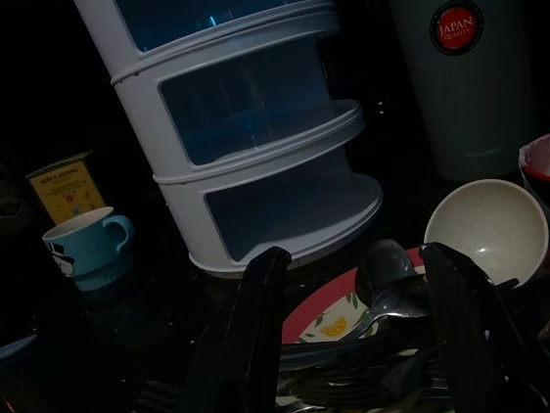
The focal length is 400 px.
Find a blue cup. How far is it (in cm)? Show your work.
Position in the image: (88, 247)
Opposite edges: (59, 266), (133, 229)
Apparent span = √((133 − 59)² + (266 − 229)²) = 83 px
Actual span ≈ 9.7 cm
Distance from the camera = focal length × actual span / apparent span = 400 × 9.7 / 83 = 46.7 cm
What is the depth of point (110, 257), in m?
0.469
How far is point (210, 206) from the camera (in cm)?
37.0
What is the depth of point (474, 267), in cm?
8.7
